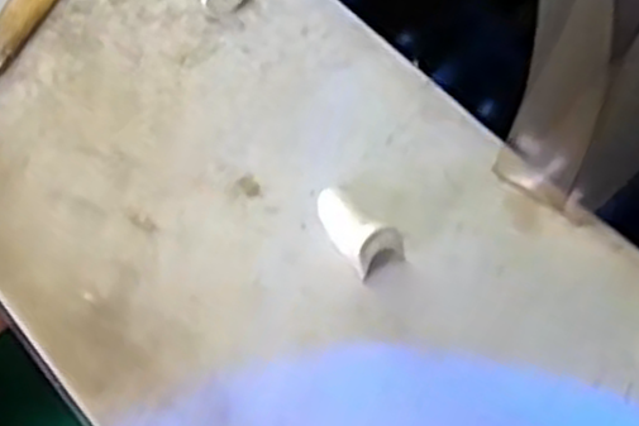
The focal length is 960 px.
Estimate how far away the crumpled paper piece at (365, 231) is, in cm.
53.8
